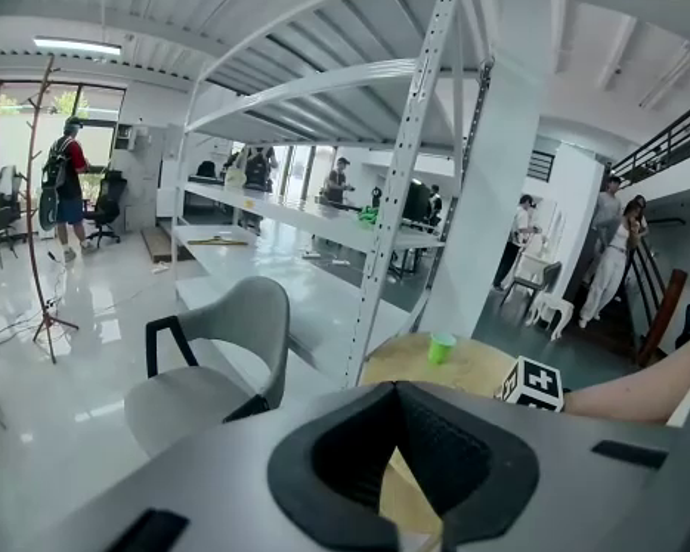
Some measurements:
Q1. I'd like to know which is nearer the camera: the straight shelf posts at (x=399, y=166) or the spot at pixel (x=265, y=400).
A1. The straight shelf posts at (x=399, y=166)

Q2. I'd like to know which is nearer the camera: the spot at pixel (x=322, y=295) or the spot at pixel (x=509, y=294).
A2. The spot at pixel (x=322, y=295)

Q3. I'd like to know which is nearer the camera: the spot at pixel (x=497, y=173) or the spot at pixel (x=356, y=89).
A3. The spot at pixel (x=356, y=89)

Q4. How far is the spot at pixel (x=318, y=356) from where the picture was taken?
A4. 70.3 cm

